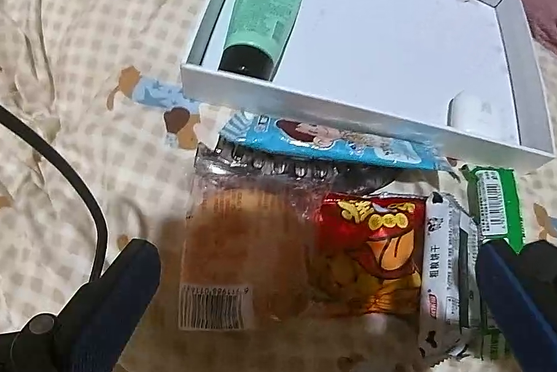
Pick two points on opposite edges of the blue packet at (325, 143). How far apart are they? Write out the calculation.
Actual span ≈ 13.1 cm
Edges: (224, 126), (449, 166)
Span in the image = √((449 - 224)² + (166 - 126)²) = 229 px
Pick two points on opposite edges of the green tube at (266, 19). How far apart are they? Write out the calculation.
Actual span ≈ 4.2 cm
Edges: (233, 8), (292, 28)
Span in the image = √((292 - 233)² + (28 - 8)²) = 62 px
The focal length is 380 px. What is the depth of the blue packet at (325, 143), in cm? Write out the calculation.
Depth = focal length × actual span / span in the image = 380 × 13.1 / 229 = 21.7 cm
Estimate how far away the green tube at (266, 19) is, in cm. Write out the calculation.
Depth = focal length × actual span / span in the image = 380 × 4.2 / 62 = 25.7 cm
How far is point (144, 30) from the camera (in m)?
0.245
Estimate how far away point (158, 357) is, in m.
0.136
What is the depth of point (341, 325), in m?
0.171
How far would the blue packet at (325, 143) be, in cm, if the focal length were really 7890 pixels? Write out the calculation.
Depth = focal length × actual span / span in the image = 7890 × 13.1 / 229 = 451.3 cm
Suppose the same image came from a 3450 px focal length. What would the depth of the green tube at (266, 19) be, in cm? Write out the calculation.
Depth = focal length × actual span / span in the image = 3450 × 4.2 / 62 = 233.7 cm
